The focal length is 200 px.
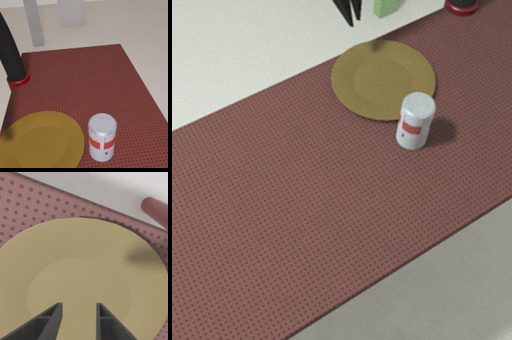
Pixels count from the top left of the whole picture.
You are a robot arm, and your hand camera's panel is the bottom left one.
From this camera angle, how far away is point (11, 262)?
0.24m

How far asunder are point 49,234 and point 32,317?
129 millimetres

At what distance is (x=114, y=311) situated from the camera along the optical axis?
27.9cm

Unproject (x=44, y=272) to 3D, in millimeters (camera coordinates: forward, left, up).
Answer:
(253, 50, -21)

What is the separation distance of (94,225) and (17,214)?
0.09m

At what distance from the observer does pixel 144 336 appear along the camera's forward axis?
0.29 metres

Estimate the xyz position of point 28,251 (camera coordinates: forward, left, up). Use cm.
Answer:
(23.2, 6.3, 0.6)

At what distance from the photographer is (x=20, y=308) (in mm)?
272

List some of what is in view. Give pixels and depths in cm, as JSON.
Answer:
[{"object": "plate", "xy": [76, 279], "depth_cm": 25.7}]

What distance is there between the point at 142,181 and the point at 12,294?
3.076 ft

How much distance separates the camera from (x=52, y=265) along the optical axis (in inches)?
9.78

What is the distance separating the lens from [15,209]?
224 mm

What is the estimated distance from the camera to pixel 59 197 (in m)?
0.22

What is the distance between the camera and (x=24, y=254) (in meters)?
0.23
